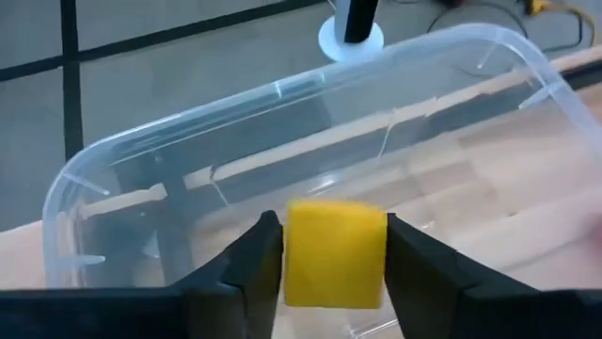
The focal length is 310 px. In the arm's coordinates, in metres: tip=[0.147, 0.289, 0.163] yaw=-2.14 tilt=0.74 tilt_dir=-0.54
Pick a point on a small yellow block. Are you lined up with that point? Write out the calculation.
Small yellow block: at (336, 253)
Spot straight below the gripper: (331, 225)
Offset right in the image ≈ 0.000 m
Offset up in the image ≈ -0.013 m
Image right, in the arm's axes = (cos(yaw), sin(yaw)) = (cos(-2.14), sin(-2.14)) = (-0.539, -0.842)
Image up, in the arm's axes = (-sin(yaw), cos(yaw)) = (0.842, -0.539)
Move = offset right × image right + offset up × image up = 0.000 × (-0.539, -0.842) + (-0.013) × (0.842, -0.539) = (-0.011, 0.007) m
Goal = tip + move = (0.147, 0.289) + (-0.011, 0.007) = (0.136, 0.296) m
Length of the move = √((-0.011)² + 0.007²) = 0.013 m
Lined up (within 0.02 m)? 0.013 < 0.02, so yes
